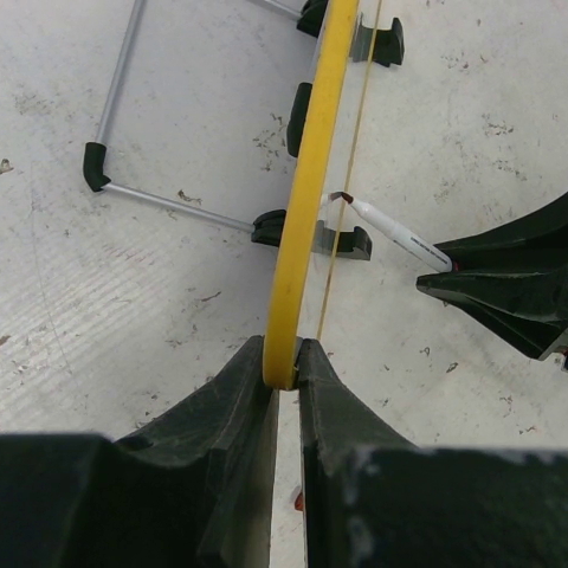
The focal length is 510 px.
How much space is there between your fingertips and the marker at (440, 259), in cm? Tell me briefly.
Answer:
The distance from the fingertips to the marker at (440, 259) is 15.6 centimeters.
